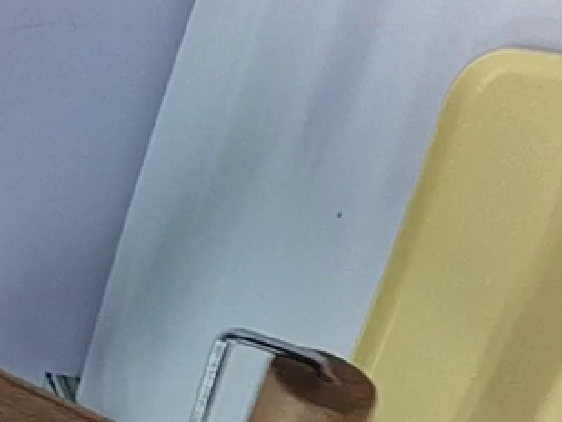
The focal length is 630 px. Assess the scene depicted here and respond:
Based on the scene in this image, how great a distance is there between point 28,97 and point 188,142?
18.4 cm

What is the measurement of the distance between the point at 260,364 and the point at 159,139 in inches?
12.36

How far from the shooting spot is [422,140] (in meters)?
0.337

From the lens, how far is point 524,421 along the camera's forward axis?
245 millimetres

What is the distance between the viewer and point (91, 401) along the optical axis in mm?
658

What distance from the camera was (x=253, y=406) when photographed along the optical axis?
0.150 m

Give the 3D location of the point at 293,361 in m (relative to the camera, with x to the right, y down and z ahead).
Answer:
(0.003, 0.037, 0.151)

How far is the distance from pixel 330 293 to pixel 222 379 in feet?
0.413

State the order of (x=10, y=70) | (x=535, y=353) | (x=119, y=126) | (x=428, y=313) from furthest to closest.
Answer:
1. (x=119, y=126)
2. (x=10, y=70)
3. (x=428, y=313)
4. (x=535, y=353)

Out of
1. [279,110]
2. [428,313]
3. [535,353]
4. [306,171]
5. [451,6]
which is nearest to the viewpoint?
[535,353]

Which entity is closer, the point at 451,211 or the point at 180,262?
the point at 451,211

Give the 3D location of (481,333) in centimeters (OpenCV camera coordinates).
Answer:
(9.2, 5.6, 27.5)

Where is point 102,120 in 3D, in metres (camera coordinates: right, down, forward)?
(-0.192, -0.098, 0.656)

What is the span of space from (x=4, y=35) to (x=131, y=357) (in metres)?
0.349

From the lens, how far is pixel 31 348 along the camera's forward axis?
0.683 m

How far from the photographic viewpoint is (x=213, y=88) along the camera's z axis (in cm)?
56.5

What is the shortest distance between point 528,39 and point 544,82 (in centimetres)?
2.8

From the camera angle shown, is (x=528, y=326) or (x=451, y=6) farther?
(x=451, y=6)

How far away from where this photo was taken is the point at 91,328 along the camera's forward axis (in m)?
0.715

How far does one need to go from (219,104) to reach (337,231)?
21.9 centimetres

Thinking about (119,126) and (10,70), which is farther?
(119,126)

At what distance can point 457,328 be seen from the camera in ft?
0.945

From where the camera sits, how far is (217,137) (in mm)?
536
